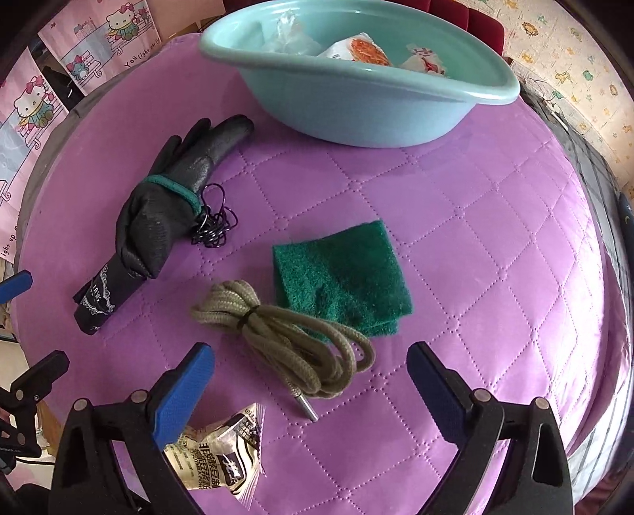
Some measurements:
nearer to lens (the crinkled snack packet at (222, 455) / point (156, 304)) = crinkled snack packet at (222, 455)
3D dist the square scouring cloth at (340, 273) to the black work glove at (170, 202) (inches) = 4
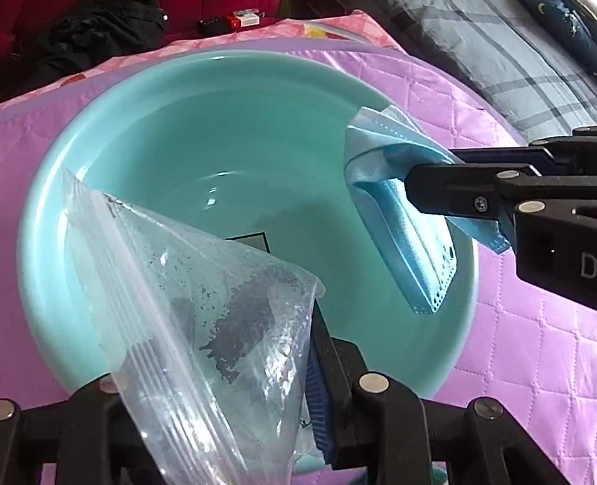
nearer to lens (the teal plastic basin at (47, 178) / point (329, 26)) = teal plastic basin at (47, 178)
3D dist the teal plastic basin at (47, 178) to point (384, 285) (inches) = 9
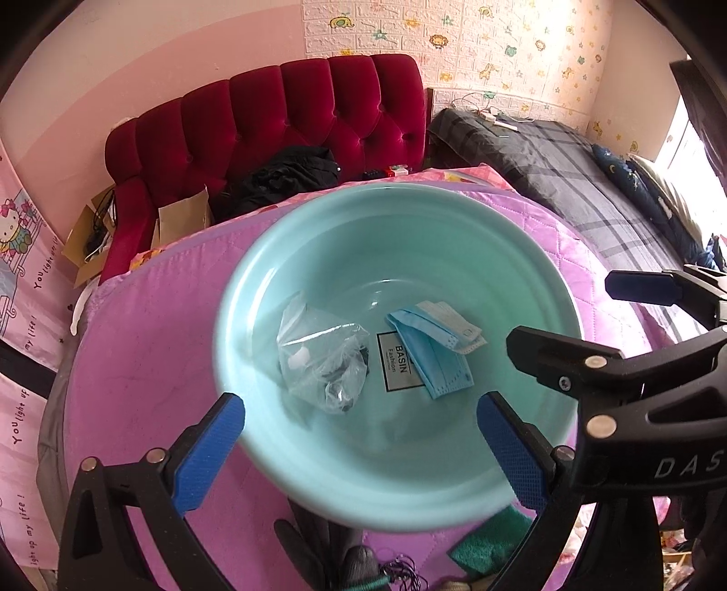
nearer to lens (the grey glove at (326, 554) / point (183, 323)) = grey glove at (326, 554)
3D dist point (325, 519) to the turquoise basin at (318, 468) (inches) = 3
